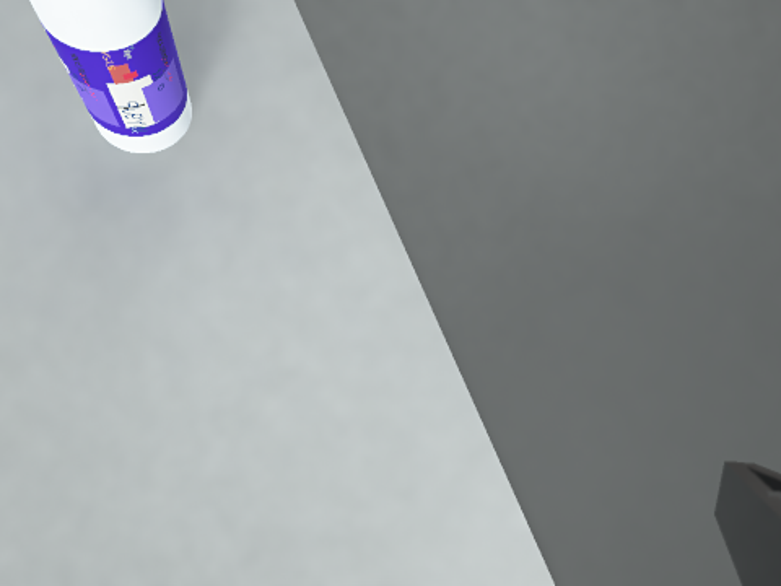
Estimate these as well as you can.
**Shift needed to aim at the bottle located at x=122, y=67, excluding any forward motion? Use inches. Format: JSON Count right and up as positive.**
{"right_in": -5, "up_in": 2}

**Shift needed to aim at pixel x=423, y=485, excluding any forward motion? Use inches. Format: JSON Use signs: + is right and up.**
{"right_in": 0, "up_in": -5}

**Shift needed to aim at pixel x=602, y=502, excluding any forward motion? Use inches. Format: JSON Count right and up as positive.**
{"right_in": 3, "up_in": -6}

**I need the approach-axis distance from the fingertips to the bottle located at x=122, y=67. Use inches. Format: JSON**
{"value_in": 8}

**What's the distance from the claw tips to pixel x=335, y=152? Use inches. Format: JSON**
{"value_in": 11}

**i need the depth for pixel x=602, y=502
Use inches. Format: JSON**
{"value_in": 12}

